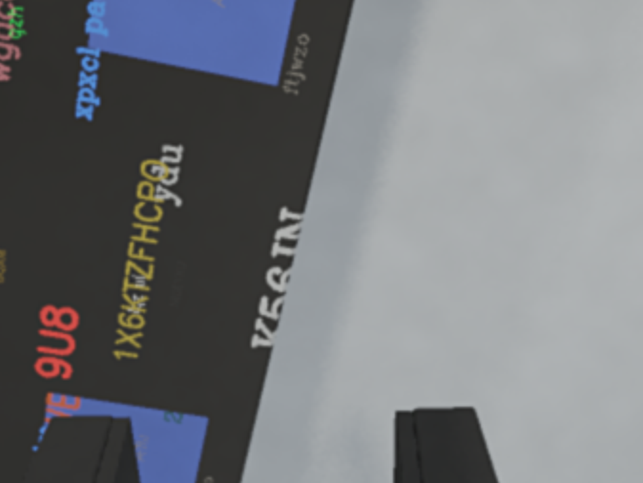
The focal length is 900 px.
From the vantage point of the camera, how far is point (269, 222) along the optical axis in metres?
0.40

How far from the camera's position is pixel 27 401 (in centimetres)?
45.1

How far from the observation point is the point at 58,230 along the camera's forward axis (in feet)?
1.33

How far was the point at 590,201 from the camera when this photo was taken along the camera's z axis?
146.5 cm
